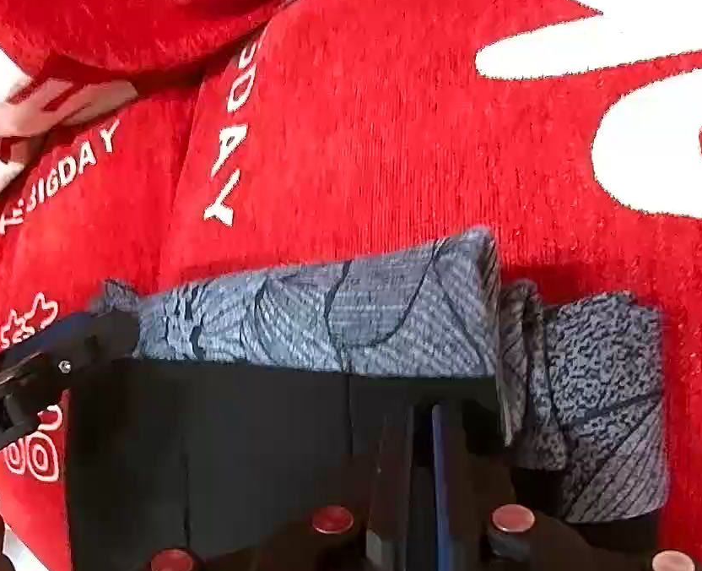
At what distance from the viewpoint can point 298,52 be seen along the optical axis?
27.8 centimetres

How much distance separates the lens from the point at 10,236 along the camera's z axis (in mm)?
532

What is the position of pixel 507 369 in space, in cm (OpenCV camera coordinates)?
(3.9, 2.1, 12.4)

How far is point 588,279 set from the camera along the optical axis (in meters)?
0.168

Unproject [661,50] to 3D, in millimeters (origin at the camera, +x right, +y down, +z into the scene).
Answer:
(117, -92, 159)

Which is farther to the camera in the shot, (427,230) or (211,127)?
(211,127)

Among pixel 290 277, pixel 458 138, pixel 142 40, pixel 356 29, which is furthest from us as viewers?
pixel 142 40

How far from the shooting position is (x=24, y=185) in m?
0.528

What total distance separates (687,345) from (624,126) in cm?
8.3

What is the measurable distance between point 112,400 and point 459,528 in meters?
0.193

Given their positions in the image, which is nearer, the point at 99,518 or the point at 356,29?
the point at 99,518

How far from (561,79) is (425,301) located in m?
0.122

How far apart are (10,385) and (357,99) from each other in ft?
0.665

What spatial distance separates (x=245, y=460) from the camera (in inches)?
6.13

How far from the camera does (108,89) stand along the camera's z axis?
398 mm

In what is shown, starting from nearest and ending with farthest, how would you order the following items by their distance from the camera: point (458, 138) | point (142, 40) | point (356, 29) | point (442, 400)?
point (442, 400), point (458, 138), point (356, 29), point (142, 40)

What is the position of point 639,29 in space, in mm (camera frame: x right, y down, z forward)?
(111, -103, 166)

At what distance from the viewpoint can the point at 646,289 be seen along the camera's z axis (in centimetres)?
15.4

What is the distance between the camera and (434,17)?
0.224 meters

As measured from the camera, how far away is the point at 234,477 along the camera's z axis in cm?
15.7

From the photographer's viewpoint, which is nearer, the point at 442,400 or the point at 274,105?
the point at 442,400

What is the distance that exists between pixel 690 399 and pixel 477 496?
0.102m

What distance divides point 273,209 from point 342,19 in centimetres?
11.0
